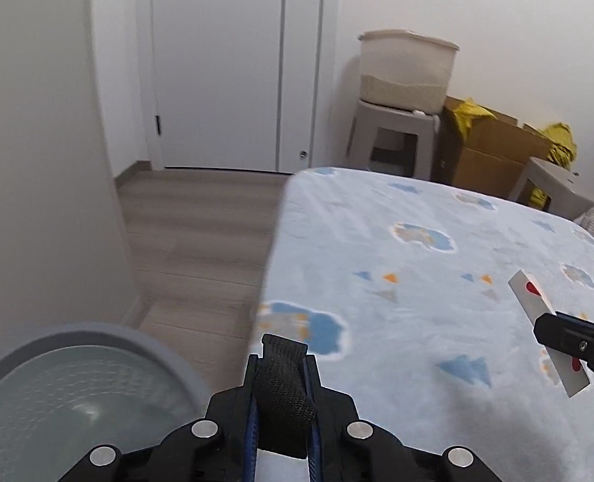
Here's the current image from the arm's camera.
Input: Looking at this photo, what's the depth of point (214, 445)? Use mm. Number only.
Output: 66
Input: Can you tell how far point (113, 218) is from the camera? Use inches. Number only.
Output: 26.4
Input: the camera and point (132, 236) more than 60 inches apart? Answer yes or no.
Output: No
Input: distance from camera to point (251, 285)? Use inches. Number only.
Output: 38.3
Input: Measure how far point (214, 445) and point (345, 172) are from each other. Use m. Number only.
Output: 0.528
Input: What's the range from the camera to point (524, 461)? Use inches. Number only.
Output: 6.4
